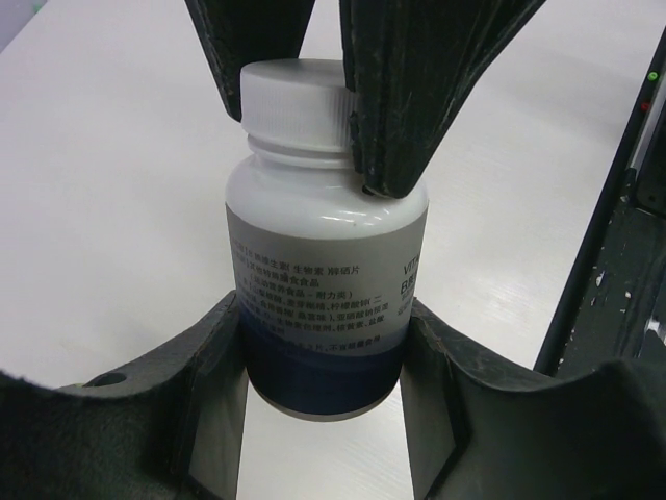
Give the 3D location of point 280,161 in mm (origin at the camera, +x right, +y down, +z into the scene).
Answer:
(-11, -19, 85)

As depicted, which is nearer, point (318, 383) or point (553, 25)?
point (318, 383)

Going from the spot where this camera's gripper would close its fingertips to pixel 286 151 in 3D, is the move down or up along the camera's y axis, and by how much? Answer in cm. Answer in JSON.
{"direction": "up", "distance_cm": 3.9}

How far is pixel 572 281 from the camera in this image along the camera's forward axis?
1.307 ft

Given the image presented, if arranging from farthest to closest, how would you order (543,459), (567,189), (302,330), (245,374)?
(567,189) → (245,374) → (302,330) → (543,459)

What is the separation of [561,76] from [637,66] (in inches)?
3.49

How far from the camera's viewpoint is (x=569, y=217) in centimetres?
41.4

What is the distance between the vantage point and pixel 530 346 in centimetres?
37.9

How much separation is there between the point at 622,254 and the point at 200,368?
445 mm

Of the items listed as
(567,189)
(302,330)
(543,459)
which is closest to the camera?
(543,459)

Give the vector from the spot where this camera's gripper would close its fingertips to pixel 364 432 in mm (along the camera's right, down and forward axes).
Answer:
(31, 142, 213)

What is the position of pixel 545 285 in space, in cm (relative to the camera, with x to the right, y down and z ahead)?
(20.6, 3.3, 39.5)

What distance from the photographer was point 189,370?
0.08 m

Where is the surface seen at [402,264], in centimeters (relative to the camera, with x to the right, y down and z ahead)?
(1.6, 0.3, 9.8)

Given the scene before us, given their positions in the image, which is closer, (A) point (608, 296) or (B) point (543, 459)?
(B) point (543, 459)

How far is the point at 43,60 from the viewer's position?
494mm

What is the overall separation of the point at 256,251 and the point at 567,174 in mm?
435

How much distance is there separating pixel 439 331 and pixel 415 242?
2.4cm

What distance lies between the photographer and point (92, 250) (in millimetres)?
420

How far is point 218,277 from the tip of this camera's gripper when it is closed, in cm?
28.1

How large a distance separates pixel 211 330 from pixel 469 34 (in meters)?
0.09

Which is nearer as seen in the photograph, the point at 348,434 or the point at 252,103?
the point at 252,103

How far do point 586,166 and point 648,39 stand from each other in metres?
0.19

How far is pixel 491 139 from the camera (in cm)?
44.2

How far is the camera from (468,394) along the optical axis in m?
0.07

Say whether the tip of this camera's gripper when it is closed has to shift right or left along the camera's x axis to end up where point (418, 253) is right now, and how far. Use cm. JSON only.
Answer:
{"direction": "right", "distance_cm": 2.5}

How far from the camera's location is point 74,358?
0.39 m
